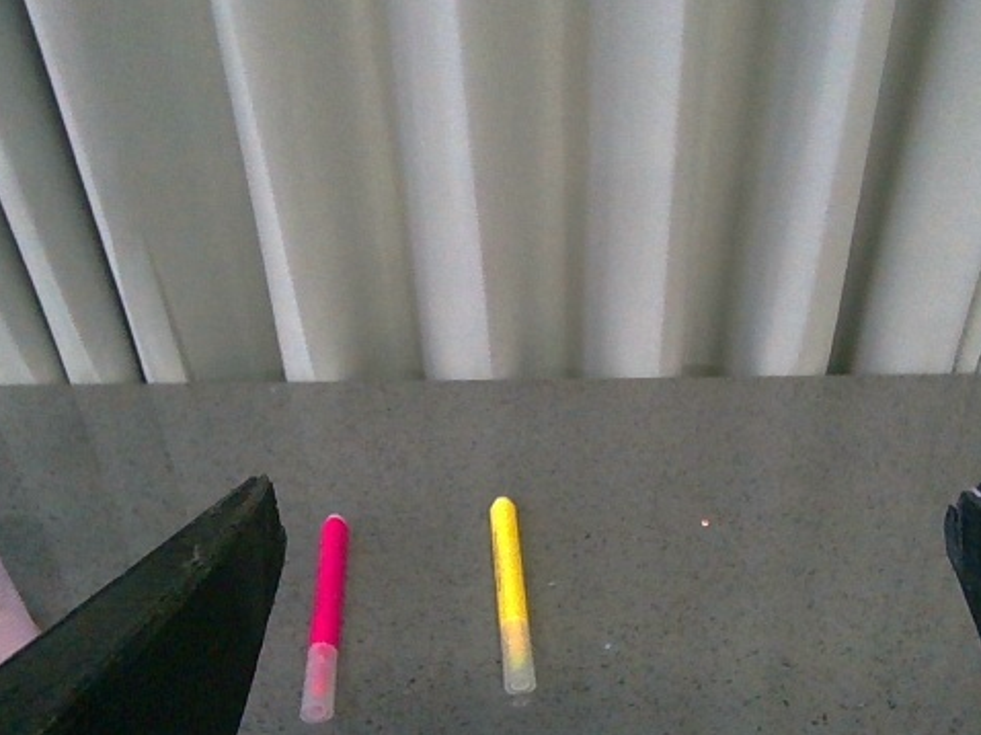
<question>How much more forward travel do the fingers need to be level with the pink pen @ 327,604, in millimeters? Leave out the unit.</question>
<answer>230</answer>
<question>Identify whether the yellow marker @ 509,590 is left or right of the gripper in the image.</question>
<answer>left</answer>
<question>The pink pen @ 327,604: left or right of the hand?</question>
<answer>left</answer>
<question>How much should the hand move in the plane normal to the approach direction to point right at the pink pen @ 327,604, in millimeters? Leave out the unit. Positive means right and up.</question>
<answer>-123, -285</answer>
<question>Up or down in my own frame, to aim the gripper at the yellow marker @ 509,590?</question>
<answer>down</answer>
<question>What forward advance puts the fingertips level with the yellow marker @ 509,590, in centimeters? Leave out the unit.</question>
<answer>24.1</answer>
